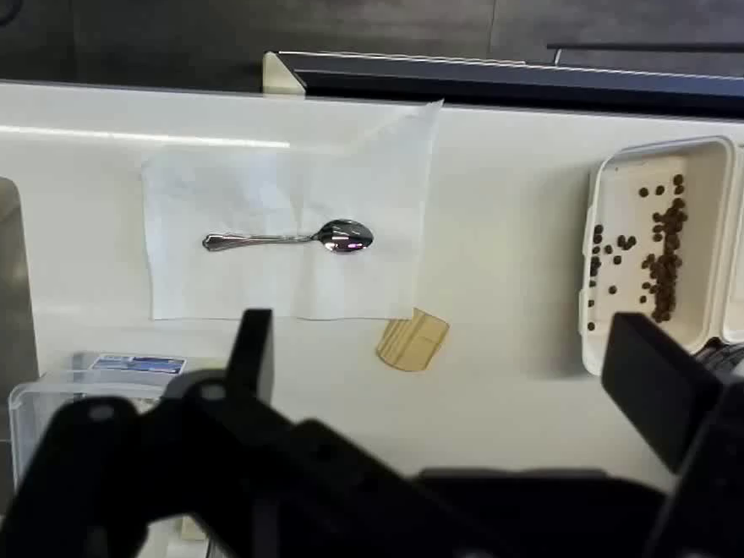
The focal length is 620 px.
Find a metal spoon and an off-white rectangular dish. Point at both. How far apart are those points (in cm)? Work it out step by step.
Metal spoon: at (339, 235), depth ≈ 62.5 cm
Off-white rectangular dish: at (700, 227), depth ≈ 63.5 cm
Offset across the image ≈ 36.9 cm
Depth offset = 63.5 − 62.5 = 1.0 cm
Distance = √(offset across the image² + depth offset²) = √(36.9² + 1.0²) = 36.9 cm
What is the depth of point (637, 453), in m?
0.754
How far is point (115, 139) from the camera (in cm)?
58.1
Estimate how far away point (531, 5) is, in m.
1.352
